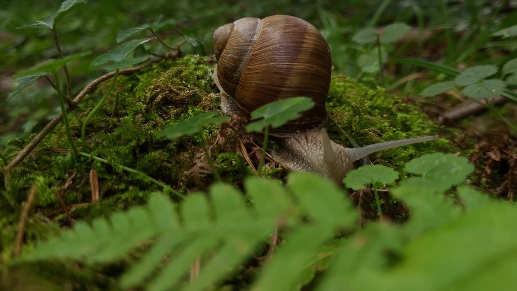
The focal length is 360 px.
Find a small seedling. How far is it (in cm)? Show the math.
Pixel: (277, 117)
Opposite edges: (257, 169), (306, 97)
Size in the image = sqrt((306 - 257)^2 + (169 - 97)^2) = 87 px
Physical size ≈ 2.3 cm
Distance = focal length * physical size / size in the image = 360 * 2.3 / 87 = 9.5 cm
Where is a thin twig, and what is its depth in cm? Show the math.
Pixel: (60, 116)
Opposite edges: (5, 167), (157, 60)
Size in the image = sqrt((157 - 5)^2 + (167 - 60)^2) = 186 px
Physical size ≈ 6.1 cm
Distance = focal length * physical size / size in the image = 360 * 6.1 / 186 = 11.8 cm
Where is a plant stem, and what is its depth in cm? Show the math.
Pixel: (135, 172)
Opposite edges: (79, 152), (185, 197)
Size in the image = sqrt((185 - 79)^2 + (197 - 152)^2) = 115 px
Physical size ≈ 3.4 cm
Distance = focal length * physical size / size in the image = 360 * 3.4 / 115 = 10.6 cm
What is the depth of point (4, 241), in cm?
7.7
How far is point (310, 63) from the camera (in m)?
0.131
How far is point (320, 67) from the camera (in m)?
0.133
